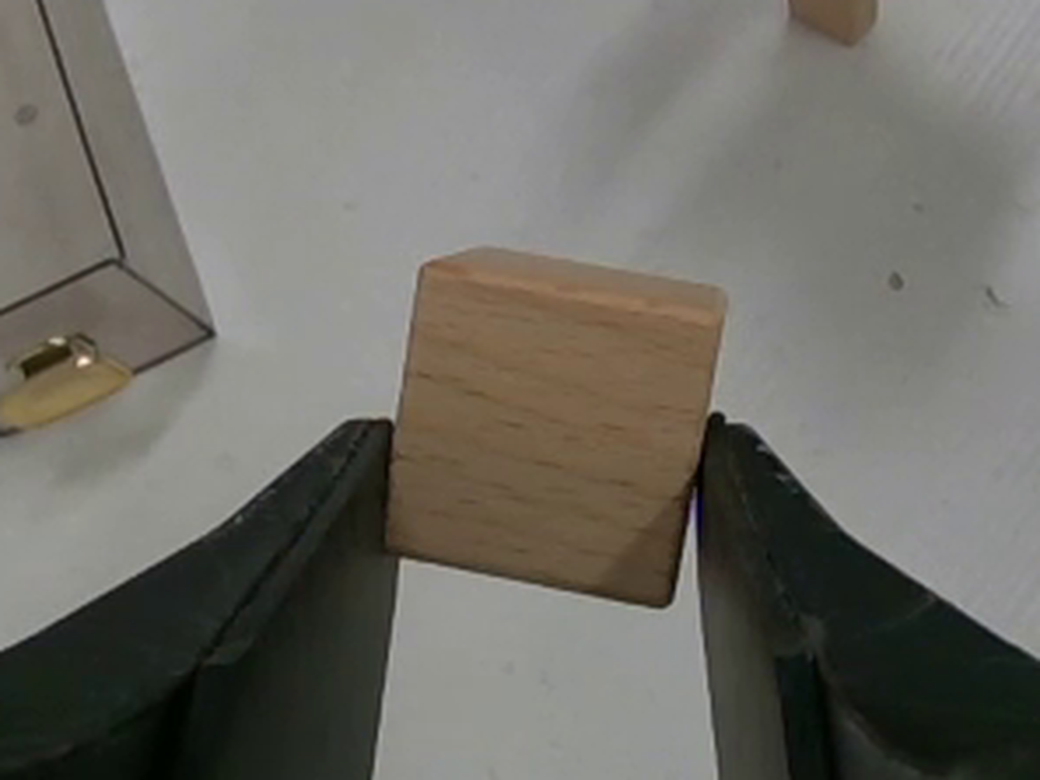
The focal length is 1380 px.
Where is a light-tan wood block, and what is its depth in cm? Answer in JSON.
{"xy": [558, 372], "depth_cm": 13.1}
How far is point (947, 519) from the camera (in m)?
0.378
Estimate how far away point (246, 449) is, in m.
0.422
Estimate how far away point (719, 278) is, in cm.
41.4
